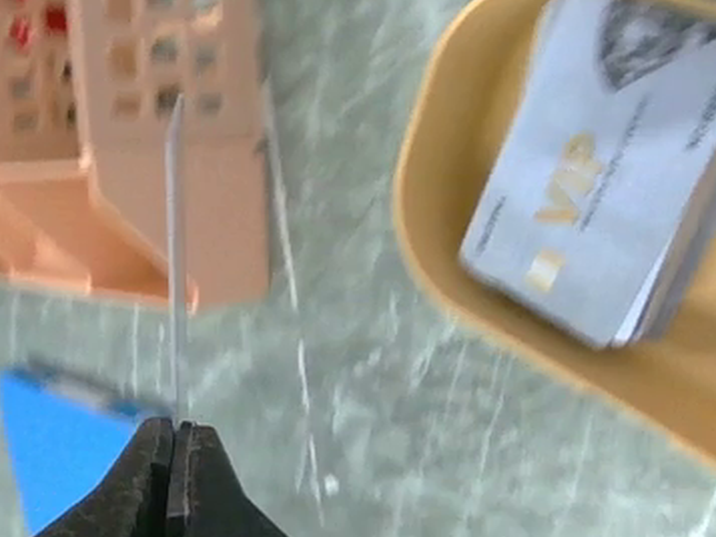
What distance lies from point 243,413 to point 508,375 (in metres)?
0.15

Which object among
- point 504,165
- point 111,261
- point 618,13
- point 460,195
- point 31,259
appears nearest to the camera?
point 618,13

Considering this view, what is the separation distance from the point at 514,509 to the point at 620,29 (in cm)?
16.9

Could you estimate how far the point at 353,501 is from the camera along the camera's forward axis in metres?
0.37

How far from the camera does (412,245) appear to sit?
0.925 ft

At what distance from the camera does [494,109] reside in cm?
29.0

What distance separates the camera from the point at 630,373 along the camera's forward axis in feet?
0.86

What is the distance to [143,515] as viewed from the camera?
9.4 cm

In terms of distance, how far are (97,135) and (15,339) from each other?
0.29 m

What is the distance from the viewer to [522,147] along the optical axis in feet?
0.87

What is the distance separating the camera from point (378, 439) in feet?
1.18

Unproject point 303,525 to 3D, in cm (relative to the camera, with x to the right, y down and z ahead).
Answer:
(-2.5, 11.8, 39.4)

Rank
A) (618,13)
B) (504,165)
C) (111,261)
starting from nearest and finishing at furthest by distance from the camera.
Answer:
(618,13)
(504,165)
(111,261)

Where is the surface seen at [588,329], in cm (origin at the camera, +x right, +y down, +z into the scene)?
(6.4, 1.8, 25.9)

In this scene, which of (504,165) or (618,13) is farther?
(504,165)

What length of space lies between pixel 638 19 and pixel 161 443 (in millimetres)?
175

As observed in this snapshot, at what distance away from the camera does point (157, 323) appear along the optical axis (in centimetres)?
44.9

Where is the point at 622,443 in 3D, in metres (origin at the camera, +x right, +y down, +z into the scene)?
(0.083, 0.057, 0.293)

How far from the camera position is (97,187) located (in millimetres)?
315

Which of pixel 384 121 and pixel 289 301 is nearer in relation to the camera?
pixel 384 121

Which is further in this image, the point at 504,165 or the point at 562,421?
the point at 562,421

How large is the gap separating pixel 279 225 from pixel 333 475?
112 mm

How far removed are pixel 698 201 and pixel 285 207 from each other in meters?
0.18
